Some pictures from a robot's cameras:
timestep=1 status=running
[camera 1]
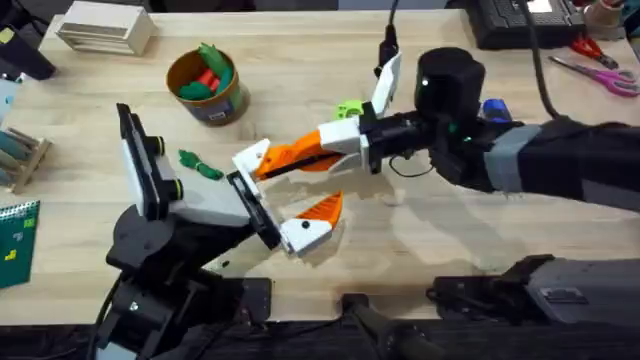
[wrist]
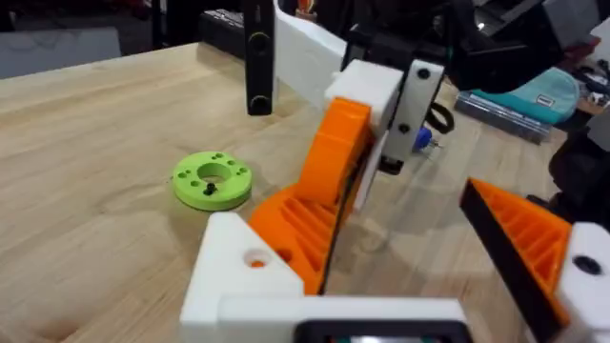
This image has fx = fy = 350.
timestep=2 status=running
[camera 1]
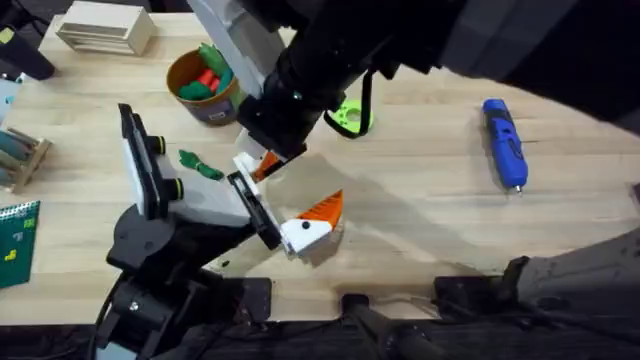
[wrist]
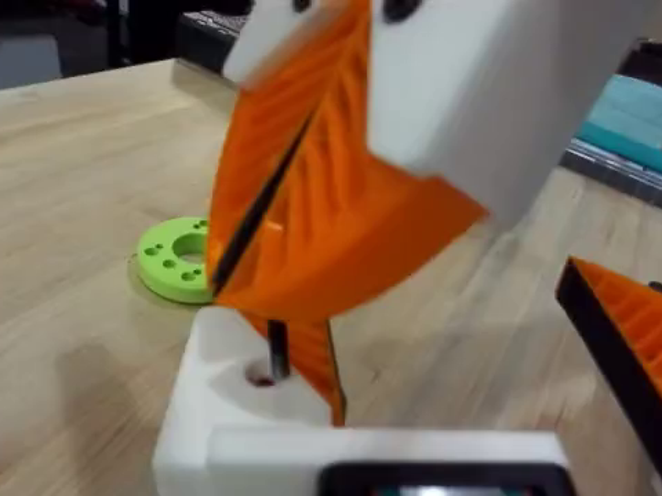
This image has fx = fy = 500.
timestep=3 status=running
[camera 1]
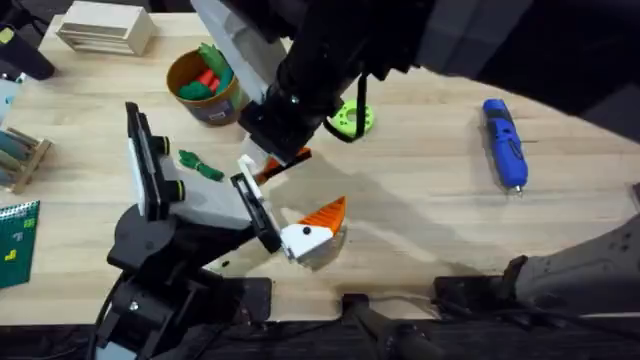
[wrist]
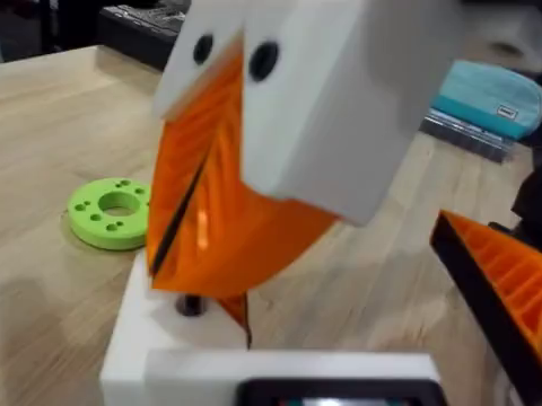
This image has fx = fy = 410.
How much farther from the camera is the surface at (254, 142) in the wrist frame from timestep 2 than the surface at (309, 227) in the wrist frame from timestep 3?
0.043 meters

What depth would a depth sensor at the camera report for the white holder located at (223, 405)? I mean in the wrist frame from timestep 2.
0.111 meters

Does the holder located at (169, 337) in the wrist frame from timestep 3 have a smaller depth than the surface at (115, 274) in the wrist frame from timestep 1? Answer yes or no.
yes

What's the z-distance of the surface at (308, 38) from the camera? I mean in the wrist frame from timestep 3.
0.098 meters

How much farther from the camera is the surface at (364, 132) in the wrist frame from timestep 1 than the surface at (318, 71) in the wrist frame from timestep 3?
0.074 meters

